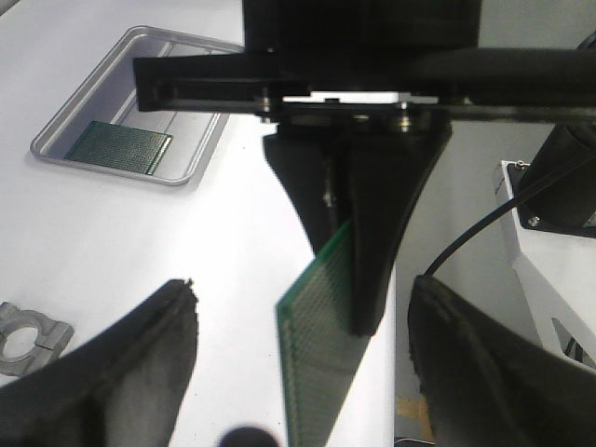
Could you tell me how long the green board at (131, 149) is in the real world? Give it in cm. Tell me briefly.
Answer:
Roughly 7.9 centimeters at its longest.
